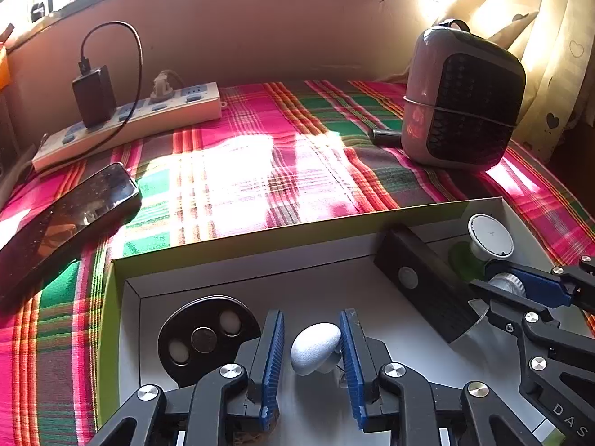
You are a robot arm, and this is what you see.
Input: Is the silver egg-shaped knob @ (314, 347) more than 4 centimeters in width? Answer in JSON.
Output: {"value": false}
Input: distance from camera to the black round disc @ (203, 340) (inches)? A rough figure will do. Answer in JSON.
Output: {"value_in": 4}
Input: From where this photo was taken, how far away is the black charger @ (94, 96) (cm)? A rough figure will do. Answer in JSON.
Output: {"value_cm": 20}
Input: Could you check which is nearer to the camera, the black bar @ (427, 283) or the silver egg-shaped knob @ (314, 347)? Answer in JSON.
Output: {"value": "silver egg-shaped knob"}
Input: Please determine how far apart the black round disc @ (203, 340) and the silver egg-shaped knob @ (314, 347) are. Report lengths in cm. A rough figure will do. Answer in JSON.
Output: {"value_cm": 4}
